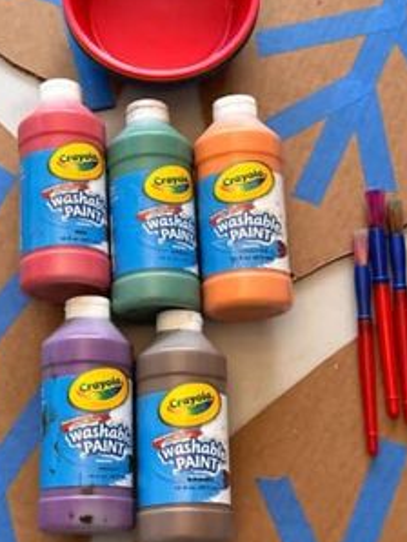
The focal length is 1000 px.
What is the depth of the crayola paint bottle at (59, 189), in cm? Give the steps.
Edge pixels: (61, 78), (64, 299)
Real size parallel to the image plane ≈ 16.2 cm
Size in the image = √((64 − 61)² + (299 − 78)²) = 221 px
Depth = focal length × real size / size in the image = 1000 × 16.2 / 221 = 73.3 cm
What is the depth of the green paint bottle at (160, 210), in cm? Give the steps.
Edge pixels: (146, 99), (153, 319)
Real size parallel to the image plane ≈ 16.1 cm
Size in the image = √((153 − 146)² + (319 − 99)²) = 220 px
Depth = focal length × real size / size in the image = 1000 × 16.1 / 220 = 73.2 cm
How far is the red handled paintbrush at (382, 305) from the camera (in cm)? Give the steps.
Edge pixels: (374, 189), (391, 419)
Real size parallel to the image plane ≈ 17.7 cm
Size in the image = √((391 − 374)² + (419 − 189)²) = 231 px
Depth = focal length × real size / size in the image = 1000 × 17.7 / 231 = 76.6 cm
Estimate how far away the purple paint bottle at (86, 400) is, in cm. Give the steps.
Edge pixels: (86, 295), (86, 535)
Real size parallel to the image plane ≈ 16.5 cm
Size in the image = 535 − 295 = 240 px
Depth = focal length × real size / size in the image = 1000 × 16.5 / 240 = 68.8 cm
